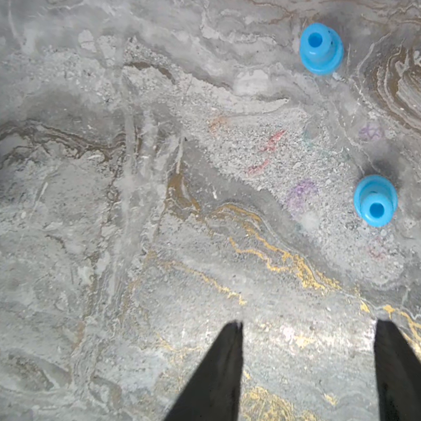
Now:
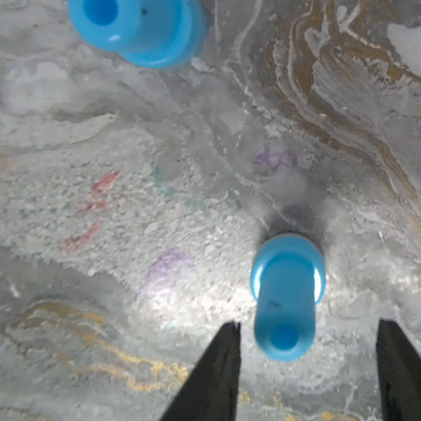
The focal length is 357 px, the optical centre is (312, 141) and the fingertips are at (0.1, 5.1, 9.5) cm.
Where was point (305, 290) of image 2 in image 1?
[383, 214]
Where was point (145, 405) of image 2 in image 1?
[274, 281]
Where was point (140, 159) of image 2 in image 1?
[297, 124]
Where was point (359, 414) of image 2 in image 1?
[410, 311]
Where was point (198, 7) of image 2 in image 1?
[343, 46]
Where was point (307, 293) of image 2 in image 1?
[384, 217]
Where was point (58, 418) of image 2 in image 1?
[221, 282]
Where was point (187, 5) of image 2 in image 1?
[340, 44]
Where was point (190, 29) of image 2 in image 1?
[340, 57]
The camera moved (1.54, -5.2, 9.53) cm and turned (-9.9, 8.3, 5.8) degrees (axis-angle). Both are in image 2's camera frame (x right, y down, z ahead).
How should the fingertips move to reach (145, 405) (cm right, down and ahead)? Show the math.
Match in image 1: (274, 281)
Lens distortion: small
Corrected for the turn = (274, 281) rotated by (9.9, -8.3, -5.8) degrees = (235, 222)
Parallax in y = 222 - 405 = -183 px
Pixels from centre = 222 - 141 = 81 px
Depth = (focal length * move down - pixels from centre * move ahead) / parallax = (357 * (-5.2) - 81 * 9.53) / (-183) = (-1856.4 - 771.93) / (-183) = -2628.33 / (-183) = 14.4 cm
Right of the camera ≈ -6.7 cm
Down from the camera ≈ 10.0 cm
Offset = (right, down, depth) - fingertips = (-6.7, 10.0, 14.4) - (0.1, 5.1, 9.5) = (-6.8, 4.9, 4.9) cm
If I closed now, would that point be between the fingertips? no
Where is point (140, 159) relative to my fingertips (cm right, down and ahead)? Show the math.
Match in image 1: (297, 124)
Lens distortion: small
Corrected for the turn = (297, 124) rotated by (9.9, -8.3, -5.8) degrees = (239, 65)
Parallax in x = 239 - 140 = 99 px
Pixels from centre = 239 - 312 = -73 px
Depth = (focal length * move right - pixels from centre * move ahead) / parallax = (357 * 1.54 - (-73) * 9.53) / 99 = (549.78 - (-695.69)) / 99 = 1245.47 / 99 = 12.6 cm
Right of the camera = (x - centre x) * depth / focal length = (140 - 312) * 12.6 / 357 = -6.1 cm
Down from the camera = (y - centre y) * depth / focal length = (159 - 141) * 12.6 / 357 = 0.6 cm
Offset = (right, down, depth) - fingertips = (-6.1, 0.6, 12.6) - (0.1, 5.1, 9.5) = (-6.2, -4.5, 3.1) cm
If I closed now, would that point be between the fingertips? no
